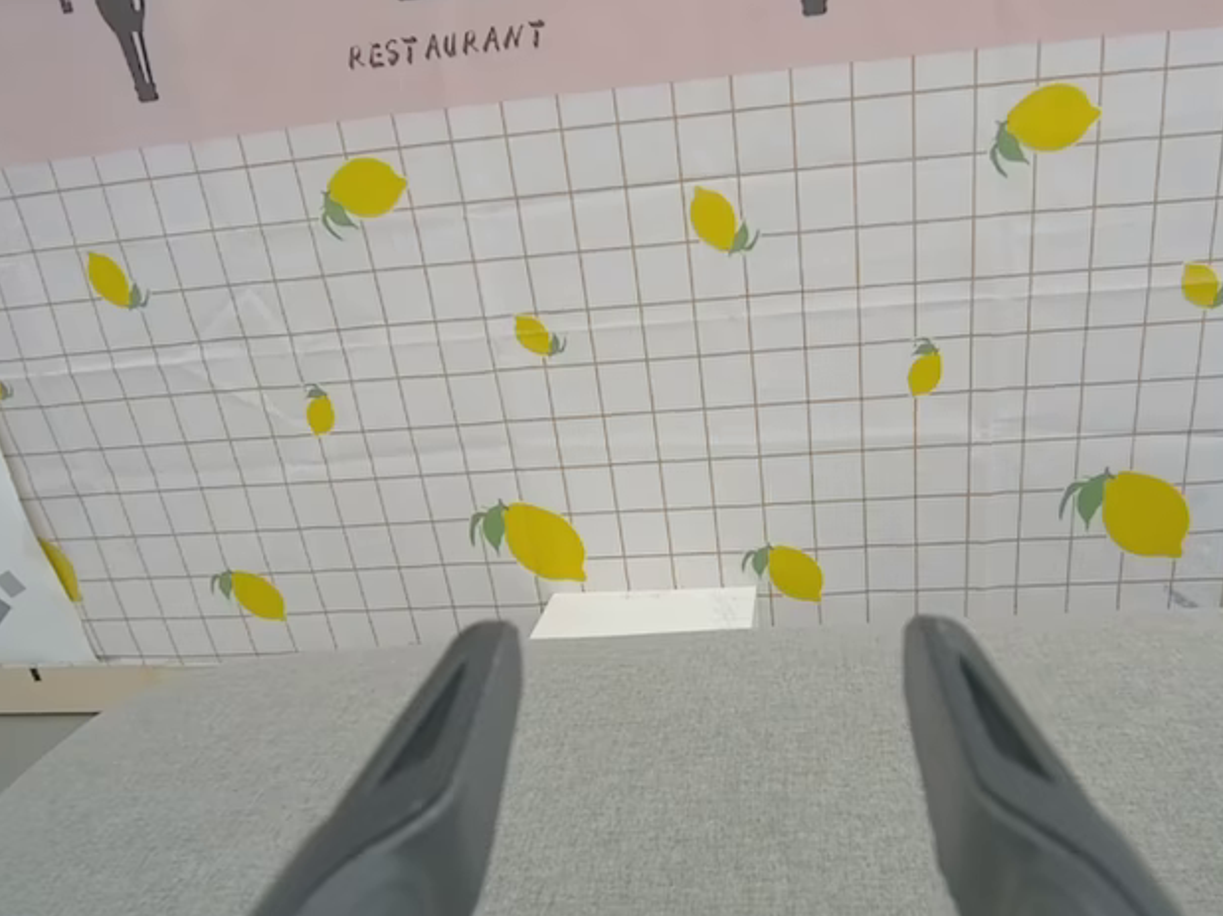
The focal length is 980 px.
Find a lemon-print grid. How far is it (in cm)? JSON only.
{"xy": [723, 432], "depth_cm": 95.2}
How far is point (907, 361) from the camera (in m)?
0.898
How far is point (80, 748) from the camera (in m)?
0.472
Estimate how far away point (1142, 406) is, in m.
0.888
